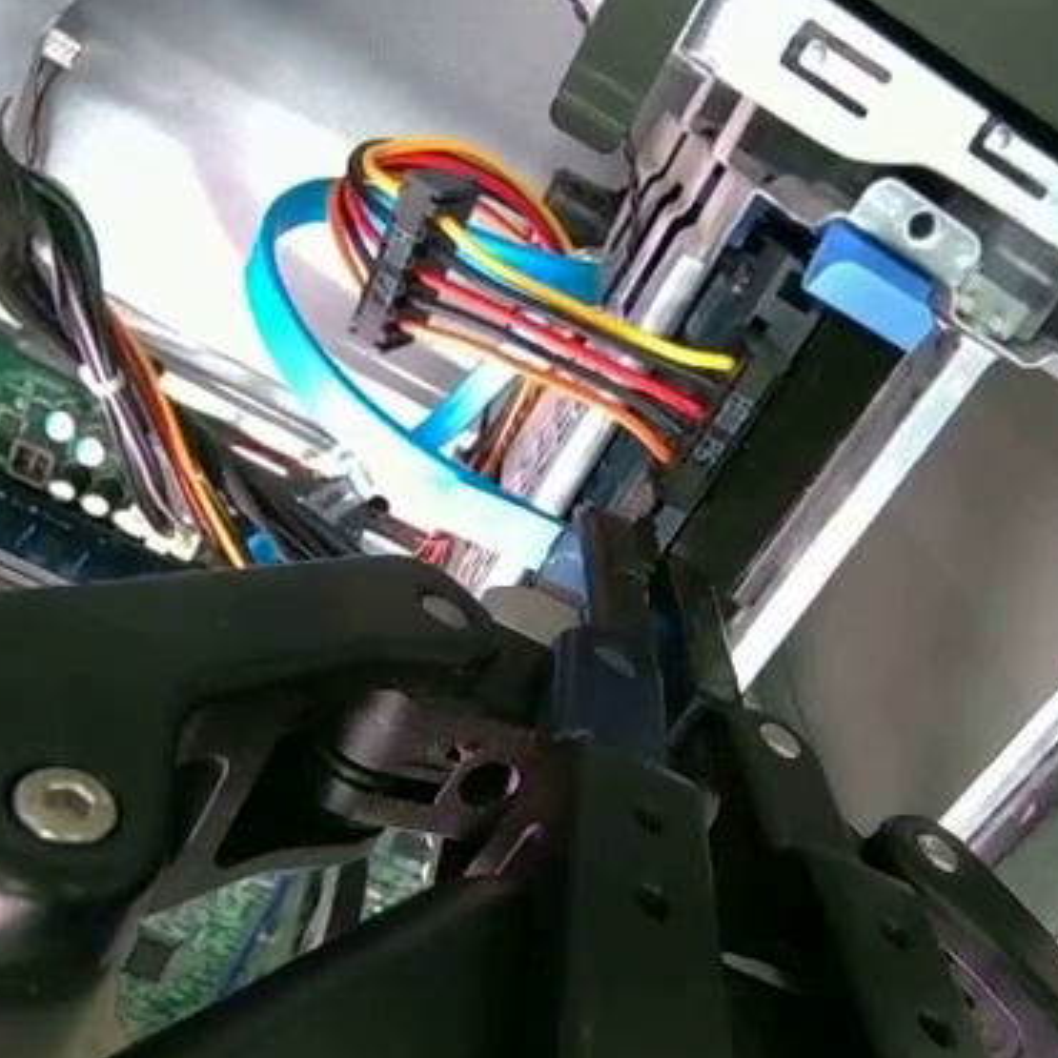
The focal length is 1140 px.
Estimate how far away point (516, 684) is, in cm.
11.7
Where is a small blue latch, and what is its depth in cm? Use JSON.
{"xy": [856, 275], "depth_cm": 14.1}
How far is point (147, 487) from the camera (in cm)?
25.8
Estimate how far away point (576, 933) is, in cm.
7.6
